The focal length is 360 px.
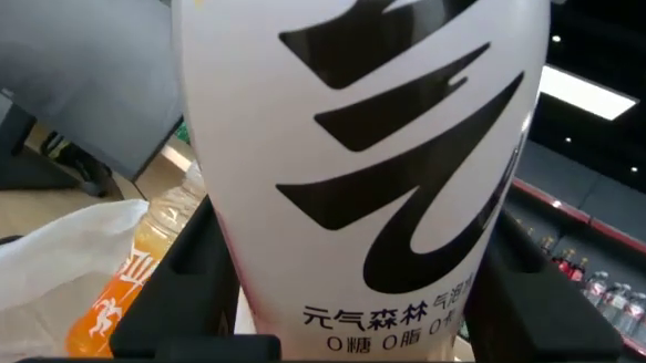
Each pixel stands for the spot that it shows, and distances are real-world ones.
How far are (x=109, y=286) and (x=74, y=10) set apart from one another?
569 millimetres

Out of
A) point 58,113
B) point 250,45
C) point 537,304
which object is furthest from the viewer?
point 58,113

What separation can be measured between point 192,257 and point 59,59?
700mm

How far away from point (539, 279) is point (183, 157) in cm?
57.6

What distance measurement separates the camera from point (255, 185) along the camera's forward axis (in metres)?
0.06

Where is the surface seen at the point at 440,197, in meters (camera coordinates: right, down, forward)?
(0.020, 0.003, 0.061)

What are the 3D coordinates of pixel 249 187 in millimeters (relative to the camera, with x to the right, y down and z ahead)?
(-12, 1, 61)

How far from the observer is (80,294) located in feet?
1.18

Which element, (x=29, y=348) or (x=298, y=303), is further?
(x=29, y=348)

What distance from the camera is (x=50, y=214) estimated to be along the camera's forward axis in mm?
528

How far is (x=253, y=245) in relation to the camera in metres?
0.07

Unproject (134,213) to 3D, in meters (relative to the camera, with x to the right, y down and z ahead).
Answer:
(-0.204, 0.034, 0.389)

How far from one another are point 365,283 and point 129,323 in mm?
45

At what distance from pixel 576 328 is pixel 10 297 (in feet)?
1.32

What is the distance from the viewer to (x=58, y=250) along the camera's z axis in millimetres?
336

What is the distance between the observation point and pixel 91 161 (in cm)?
71.9

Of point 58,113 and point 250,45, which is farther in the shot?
point 58,113

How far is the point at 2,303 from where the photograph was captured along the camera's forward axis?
302 mm

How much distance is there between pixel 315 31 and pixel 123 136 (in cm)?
59.8

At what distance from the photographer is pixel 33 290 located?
32.6cm

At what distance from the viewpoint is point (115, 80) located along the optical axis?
58.5cm

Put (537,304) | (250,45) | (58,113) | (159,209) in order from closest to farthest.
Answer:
(250,45) → (537,304) → (159,209) → (58,113)

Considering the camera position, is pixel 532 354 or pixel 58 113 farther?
pixel 58 113
